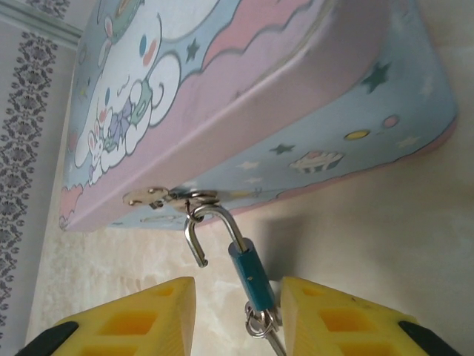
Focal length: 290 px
- Which side of the hasp at pixel 159,196 is the key at pixel 261,326 not on, left or right?
- left
- If the image is rotated 180 degrees, which side of the hasp at pixel 159,196 does the padlock at pixel 252,271 end up on: right or left?
- left
